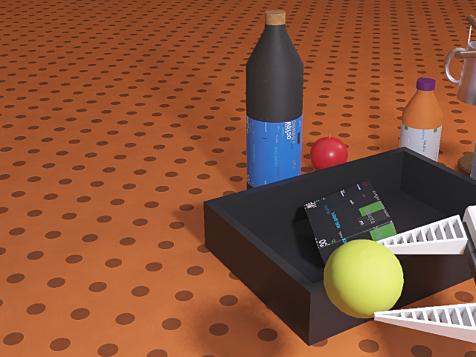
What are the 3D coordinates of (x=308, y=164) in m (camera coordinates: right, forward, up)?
(0.130, 1.243, 0.026)

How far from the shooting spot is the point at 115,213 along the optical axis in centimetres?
108.3

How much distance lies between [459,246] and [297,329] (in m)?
0.253

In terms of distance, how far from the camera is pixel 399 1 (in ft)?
8.608

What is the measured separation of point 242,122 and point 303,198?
452 millimetres

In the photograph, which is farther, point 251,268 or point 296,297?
point 251,268

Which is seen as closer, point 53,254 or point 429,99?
point 53,254

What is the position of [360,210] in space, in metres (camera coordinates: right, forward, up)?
(0.170, 0.929, -0.044)

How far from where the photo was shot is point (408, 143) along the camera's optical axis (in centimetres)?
112.2

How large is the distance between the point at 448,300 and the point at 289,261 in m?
0.217

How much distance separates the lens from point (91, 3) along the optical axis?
8.754 ft

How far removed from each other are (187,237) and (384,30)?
1.427 meters

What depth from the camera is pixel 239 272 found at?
90.1cm

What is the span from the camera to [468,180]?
3.292 feet

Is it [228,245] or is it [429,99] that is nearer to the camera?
[228,245]

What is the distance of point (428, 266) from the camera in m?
0.843

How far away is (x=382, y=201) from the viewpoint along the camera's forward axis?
110.1cm

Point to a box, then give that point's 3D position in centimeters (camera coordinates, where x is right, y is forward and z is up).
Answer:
(348,219), at (15.2, 92.1, -5.6)
